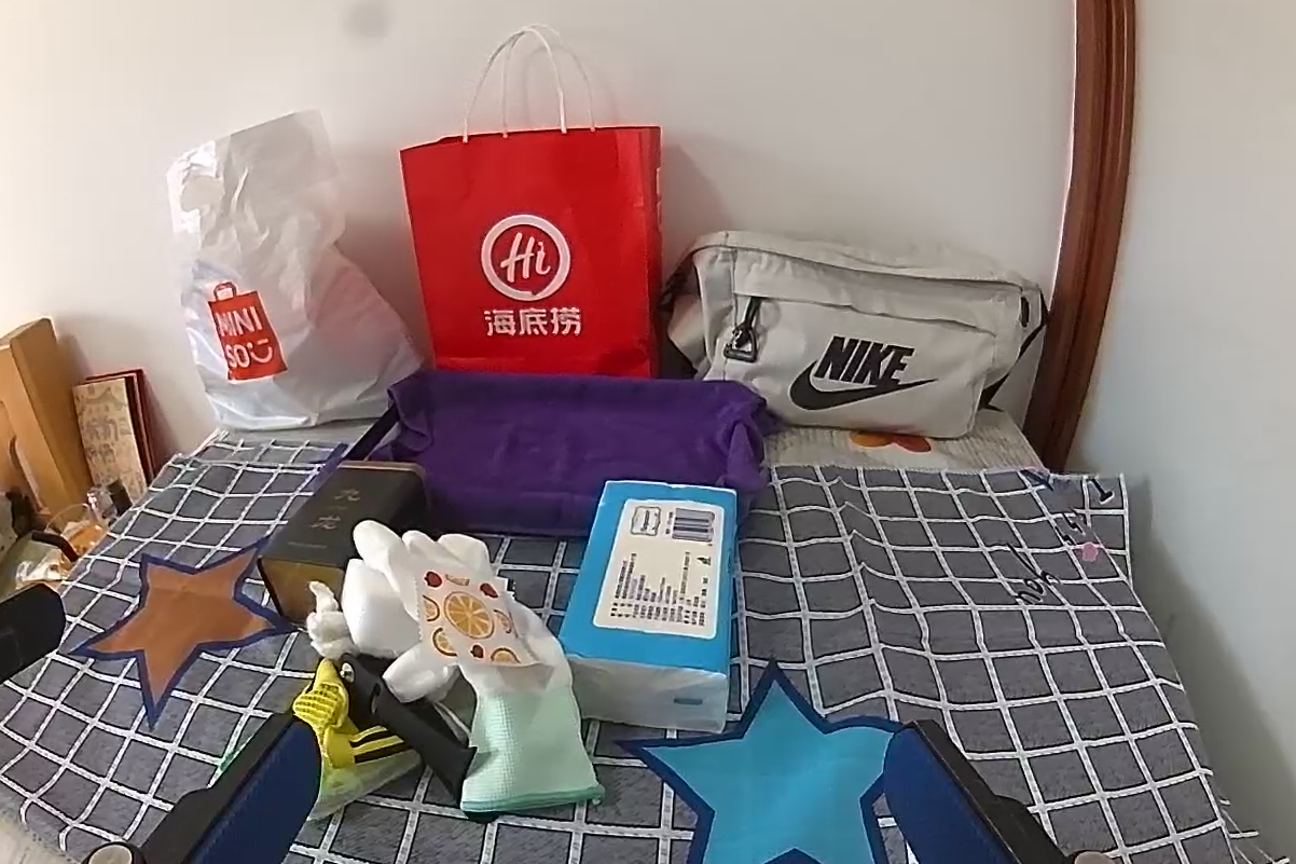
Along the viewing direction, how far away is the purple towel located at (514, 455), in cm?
58.4 centimetres

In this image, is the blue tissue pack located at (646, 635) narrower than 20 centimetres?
yes

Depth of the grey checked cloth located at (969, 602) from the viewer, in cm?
40.9 centimetres

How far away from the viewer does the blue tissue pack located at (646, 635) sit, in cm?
33.8 centimetres

